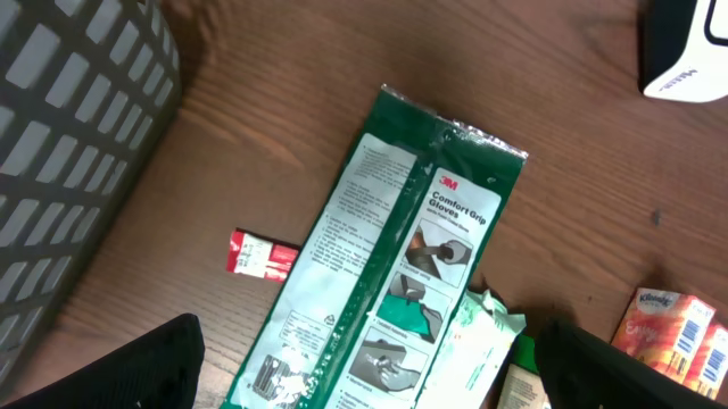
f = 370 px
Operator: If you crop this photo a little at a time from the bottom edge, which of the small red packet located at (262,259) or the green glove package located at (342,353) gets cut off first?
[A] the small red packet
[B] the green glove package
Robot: B
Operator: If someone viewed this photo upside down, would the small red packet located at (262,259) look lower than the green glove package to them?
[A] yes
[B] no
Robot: A
